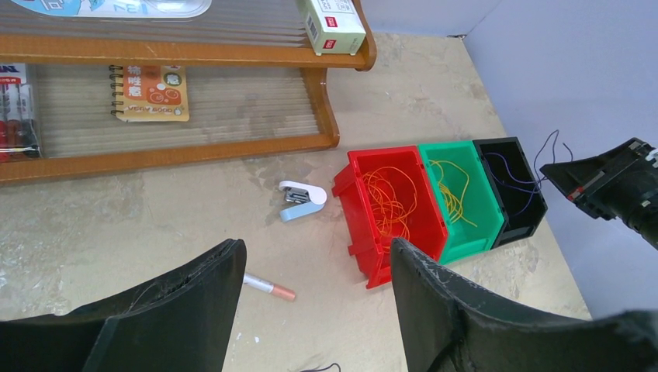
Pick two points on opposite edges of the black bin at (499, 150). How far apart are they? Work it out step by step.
True span ≈ 18.3 cm
Opposite edges: (503, 138), (521, 238)
Apparent span = √((521 − 503)² + (238 − 138)²) = 102 px
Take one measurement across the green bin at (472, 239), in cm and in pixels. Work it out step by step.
True span ≈ 18.1 cm
Opposite edges: (453, 142), (474, 254)
Apparent span = √((474 − 453)² + (254 − 142)²) = 114 px
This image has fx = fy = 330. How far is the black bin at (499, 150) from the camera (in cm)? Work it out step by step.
Distance from the camera = focal length × true span ÷ apparent span = 330 × 18.3 ÷ 102 = 59.2 cm
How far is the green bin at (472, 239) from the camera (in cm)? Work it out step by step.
Distance from the camera = focal length × true span ÷ apparent span = 330 × 18.1 ÷ 114 = 52.4 cm
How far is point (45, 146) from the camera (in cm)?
37.2
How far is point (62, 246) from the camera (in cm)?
35.0
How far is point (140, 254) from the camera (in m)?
0.376
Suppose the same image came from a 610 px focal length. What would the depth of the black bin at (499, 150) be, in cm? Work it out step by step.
Distance from the camera = focal length × true span ÷ apparent span = 610 × 18.3 ÷ 102 = 109.4 cm
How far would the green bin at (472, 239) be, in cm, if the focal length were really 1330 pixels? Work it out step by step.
Distance from the camera = focal length × true span ÷ apparent span = 1330 × 18.1 ÷ 114 = 211.2 cm
